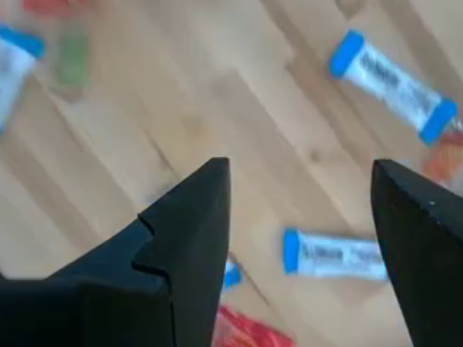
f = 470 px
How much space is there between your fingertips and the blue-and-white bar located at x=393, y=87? Roughly 235 mm
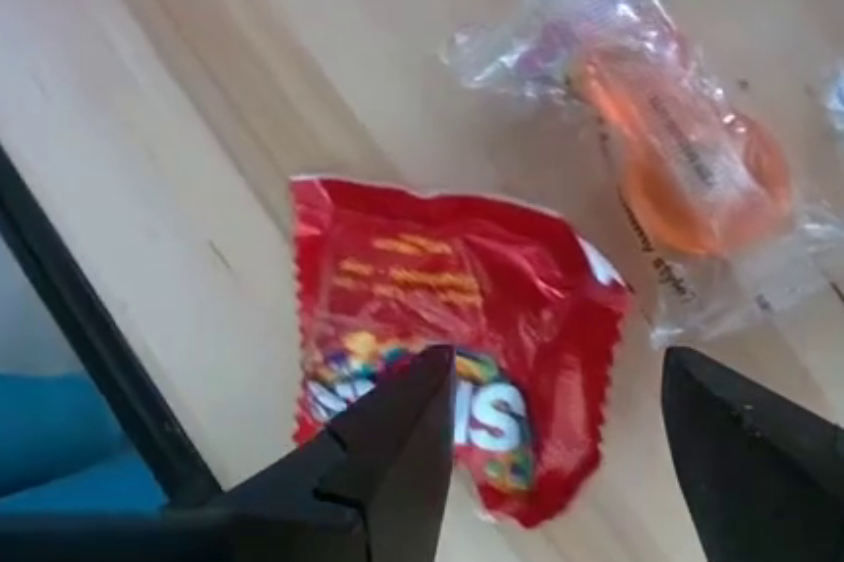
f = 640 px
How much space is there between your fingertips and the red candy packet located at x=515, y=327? Roughly 14 mm
